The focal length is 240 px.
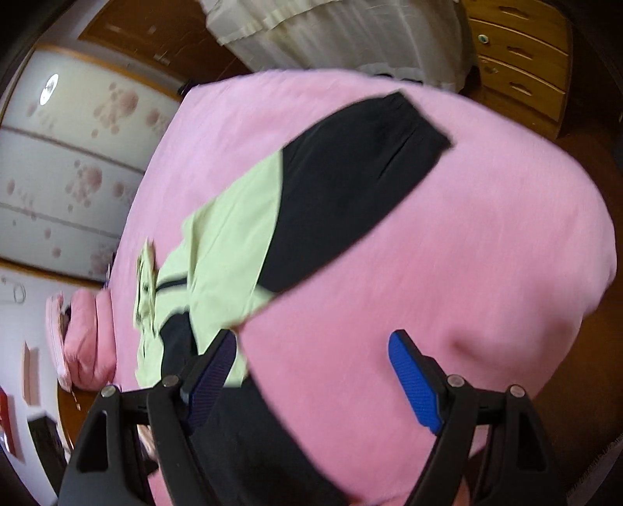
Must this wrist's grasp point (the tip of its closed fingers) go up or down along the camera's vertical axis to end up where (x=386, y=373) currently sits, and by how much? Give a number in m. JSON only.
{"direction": "down", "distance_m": 0.056}

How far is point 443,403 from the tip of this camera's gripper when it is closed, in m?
0.081

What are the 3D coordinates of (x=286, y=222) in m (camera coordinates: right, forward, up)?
(-0.029, 0.280, 0.053)

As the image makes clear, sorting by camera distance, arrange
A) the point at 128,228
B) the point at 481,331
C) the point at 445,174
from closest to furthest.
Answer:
the point at 481,331
the point at 445,174
the point at 128,228

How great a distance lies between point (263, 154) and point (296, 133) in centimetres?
6.8

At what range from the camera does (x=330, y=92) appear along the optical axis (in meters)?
0.282

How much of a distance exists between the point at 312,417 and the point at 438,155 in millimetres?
294

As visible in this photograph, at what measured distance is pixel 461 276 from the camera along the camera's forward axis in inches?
6.44

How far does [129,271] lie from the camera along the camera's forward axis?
2.950 feet

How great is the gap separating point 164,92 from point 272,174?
1.959 meters

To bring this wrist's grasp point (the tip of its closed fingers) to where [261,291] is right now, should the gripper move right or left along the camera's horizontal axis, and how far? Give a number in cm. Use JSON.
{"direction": "left", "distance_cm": 6.1}

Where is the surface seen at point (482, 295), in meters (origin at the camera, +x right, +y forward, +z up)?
(0.133, 0.151, -0.022)

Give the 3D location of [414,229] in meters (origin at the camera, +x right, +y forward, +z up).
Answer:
(0.090, 0.194, 0.033)

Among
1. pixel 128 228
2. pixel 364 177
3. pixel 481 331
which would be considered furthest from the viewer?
pixel 128 228

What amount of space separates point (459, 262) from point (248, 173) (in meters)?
0.316

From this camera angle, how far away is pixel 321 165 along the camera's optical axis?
0.824 ft

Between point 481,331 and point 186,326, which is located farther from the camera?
point 186,326

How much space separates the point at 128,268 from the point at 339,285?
3.812 ft

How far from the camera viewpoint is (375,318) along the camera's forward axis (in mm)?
203

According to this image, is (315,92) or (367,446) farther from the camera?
(315,92)

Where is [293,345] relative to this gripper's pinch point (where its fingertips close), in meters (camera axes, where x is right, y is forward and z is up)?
(-0.021, 0.121, -0.047)

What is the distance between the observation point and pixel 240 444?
263 mm

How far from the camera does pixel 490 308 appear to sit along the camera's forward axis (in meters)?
0.145

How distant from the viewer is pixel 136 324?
577mm

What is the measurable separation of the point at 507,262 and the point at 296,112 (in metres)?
0.341

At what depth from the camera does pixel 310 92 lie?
1.006 ft

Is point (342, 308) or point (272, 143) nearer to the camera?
point (342, 308)
